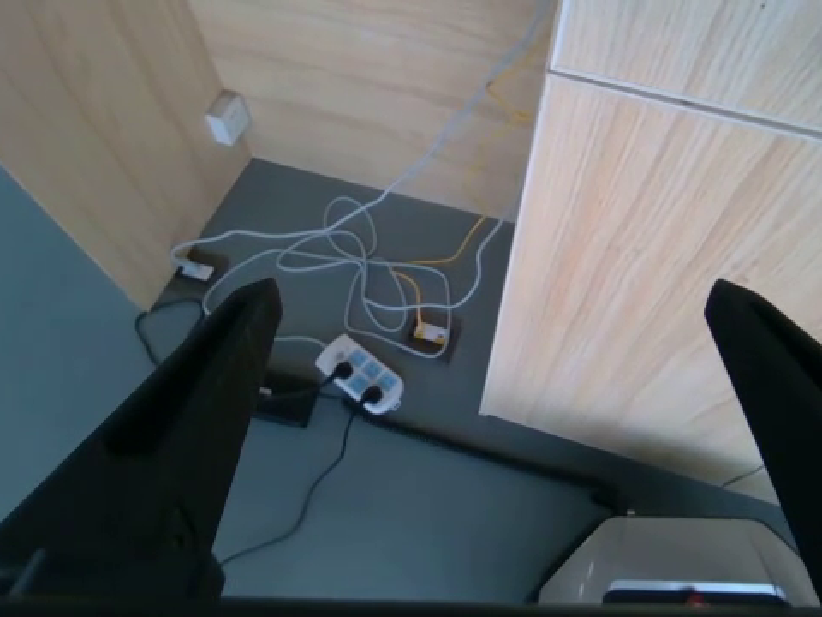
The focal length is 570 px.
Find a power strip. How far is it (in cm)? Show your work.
Pixel: (365, 371)
Endpoints: (326, 348), (397, 407)
Size in pixels = sqrt((397 - 326)^2 + (407 - 348)^2) = 92 px
Real size: about 17.0 cm
Distance from the camera = focal length * real size / size in pixels = 570 * 17.0 / 92 = 105.3 cm
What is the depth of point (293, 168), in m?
1.232
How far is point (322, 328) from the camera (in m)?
1.070
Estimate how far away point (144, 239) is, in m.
1.020
